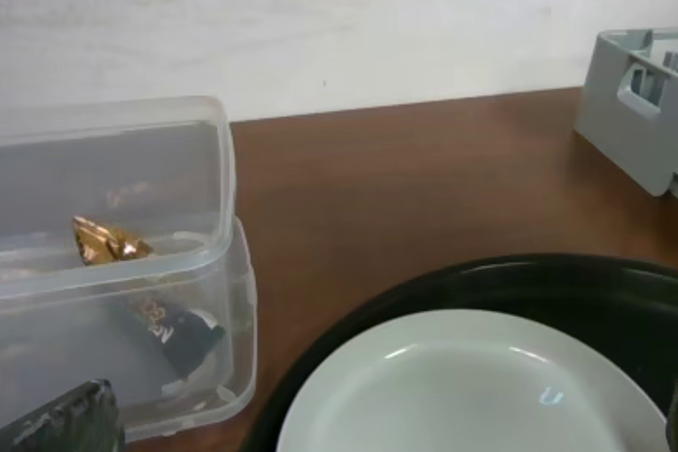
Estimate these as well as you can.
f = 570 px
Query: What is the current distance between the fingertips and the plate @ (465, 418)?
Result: 217 millimeters
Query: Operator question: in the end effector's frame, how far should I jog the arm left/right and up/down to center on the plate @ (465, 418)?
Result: 35 millimeters to the right; 156 millimeters down
